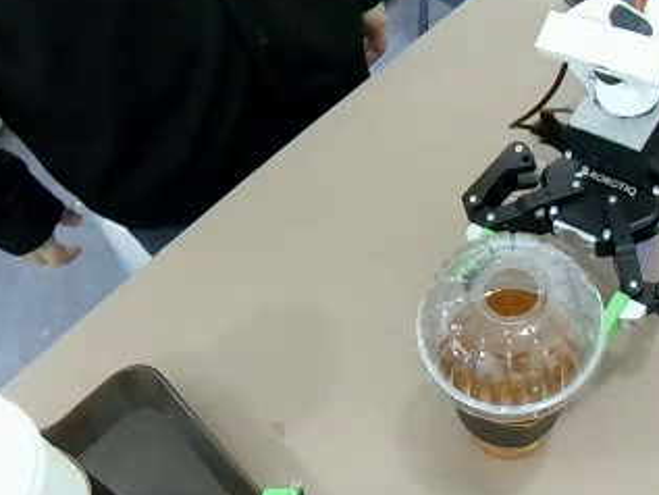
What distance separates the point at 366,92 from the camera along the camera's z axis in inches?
25.85

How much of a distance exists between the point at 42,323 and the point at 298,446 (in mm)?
1384

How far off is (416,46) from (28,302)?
138.7 centimetres

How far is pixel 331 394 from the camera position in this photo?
1.679ft

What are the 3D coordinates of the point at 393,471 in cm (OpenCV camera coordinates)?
(4.2, 14.5, 47.5)

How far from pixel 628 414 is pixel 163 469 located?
0.319 meters

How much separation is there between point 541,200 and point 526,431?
0.142 m

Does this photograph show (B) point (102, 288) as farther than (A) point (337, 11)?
Yes

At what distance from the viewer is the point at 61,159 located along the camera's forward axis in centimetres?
67.5

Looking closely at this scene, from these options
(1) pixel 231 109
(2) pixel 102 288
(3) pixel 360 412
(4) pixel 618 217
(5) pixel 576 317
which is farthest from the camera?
(2) pixel 102 288

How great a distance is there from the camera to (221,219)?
611 mm

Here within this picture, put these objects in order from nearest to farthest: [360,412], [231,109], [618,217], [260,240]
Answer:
[618,217], [360,412], [260,240], [231,109]

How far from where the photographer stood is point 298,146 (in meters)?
0.637

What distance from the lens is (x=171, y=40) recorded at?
0.602 meters

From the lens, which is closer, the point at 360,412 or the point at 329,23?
the point at 360,412

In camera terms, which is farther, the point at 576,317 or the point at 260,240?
the point at 260,240

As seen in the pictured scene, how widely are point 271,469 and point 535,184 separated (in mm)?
258

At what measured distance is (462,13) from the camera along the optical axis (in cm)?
68.8

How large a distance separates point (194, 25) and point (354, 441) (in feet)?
1.173

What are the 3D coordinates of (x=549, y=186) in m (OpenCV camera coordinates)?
(0.137, -0.038, 0.455)

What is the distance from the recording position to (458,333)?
0.344 meters

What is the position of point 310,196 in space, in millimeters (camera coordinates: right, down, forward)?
(-15, -41, 606)

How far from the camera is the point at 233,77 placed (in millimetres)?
661
